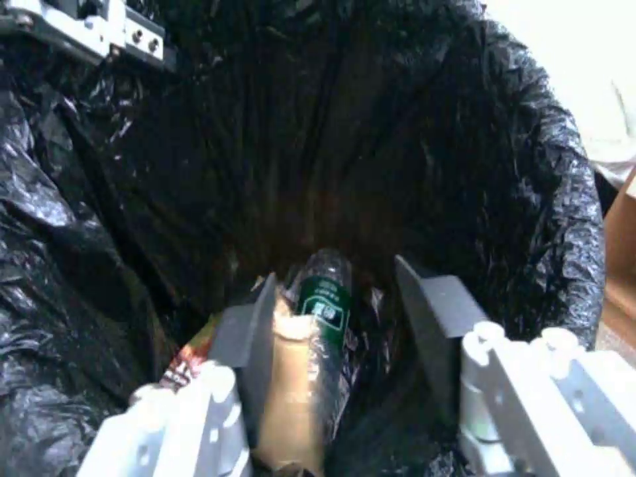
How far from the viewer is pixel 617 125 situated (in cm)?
77.6

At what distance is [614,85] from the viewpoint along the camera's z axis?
722 mm

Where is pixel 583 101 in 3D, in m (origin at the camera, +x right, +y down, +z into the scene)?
(0.625, -0.237, 0.752)

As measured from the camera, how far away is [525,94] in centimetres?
17.7

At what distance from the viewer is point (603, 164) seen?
842 millimetres

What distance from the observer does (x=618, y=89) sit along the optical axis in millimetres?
715

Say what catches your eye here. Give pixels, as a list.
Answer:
- green-label bottle (325, 297)
- paper bag (291, 385)
- colourful wrapper (189, 358)

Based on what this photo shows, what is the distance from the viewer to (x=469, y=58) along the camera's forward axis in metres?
0.204

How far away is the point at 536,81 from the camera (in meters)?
0.173

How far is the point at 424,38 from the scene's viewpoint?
0.221 m
